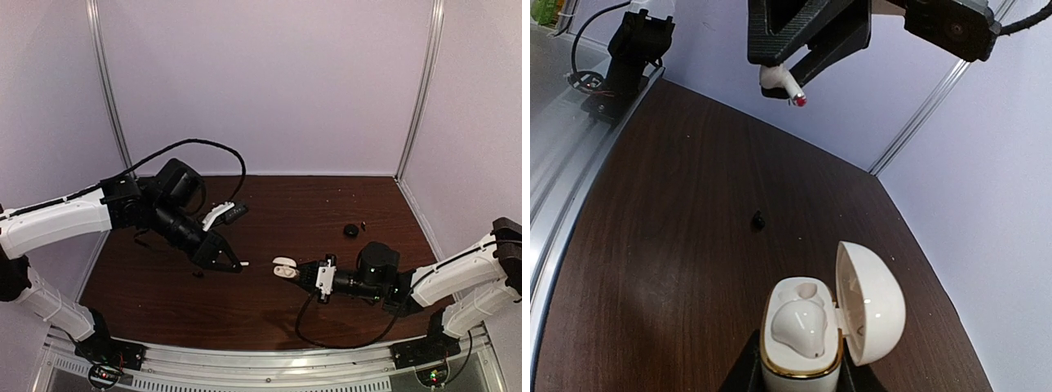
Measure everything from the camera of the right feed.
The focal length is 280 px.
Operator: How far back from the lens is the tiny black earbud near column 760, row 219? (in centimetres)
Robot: 37.3 cm
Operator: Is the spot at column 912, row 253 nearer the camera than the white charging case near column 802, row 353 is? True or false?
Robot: False
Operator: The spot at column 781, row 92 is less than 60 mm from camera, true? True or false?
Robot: False
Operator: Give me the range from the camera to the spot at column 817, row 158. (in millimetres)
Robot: 682 mm
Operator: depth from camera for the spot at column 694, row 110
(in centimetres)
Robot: 50.7 cm
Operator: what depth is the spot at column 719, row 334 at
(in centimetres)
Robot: 22.7 cm
